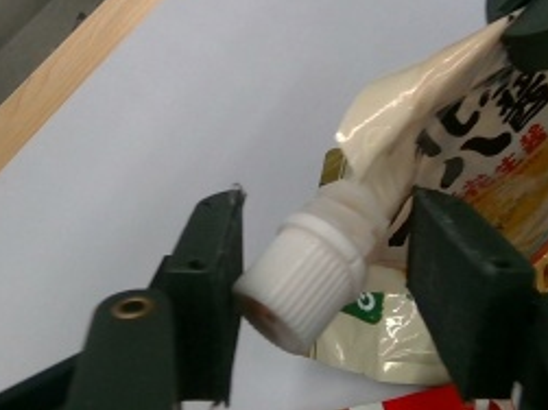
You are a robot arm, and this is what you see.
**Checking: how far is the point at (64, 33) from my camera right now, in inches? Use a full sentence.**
The point at (64, 33) has a depth from the camera of 57.0 inches.

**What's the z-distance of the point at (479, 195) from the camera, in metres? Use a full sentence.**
Measured from the camera, the point at (479, 195) is 0.131 metres away.

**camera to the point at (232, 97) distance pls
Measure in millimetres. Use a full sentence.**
The point at (232, 97) has a depth from the camera of 362 millimetres.

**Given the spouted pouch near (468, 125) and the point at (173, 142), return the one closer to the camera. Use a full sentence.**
Of the spouted pouch near (468, 125) and the point at (173, 142), the lower depth value goes to the spouted pouch near (468, 125).

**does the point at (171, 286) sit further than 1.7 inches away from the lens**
Yes

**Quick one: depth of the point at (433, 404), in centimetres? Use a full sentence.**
In camera coordinates, the point at (433, 404) has a depth of 22.1 centimetres.

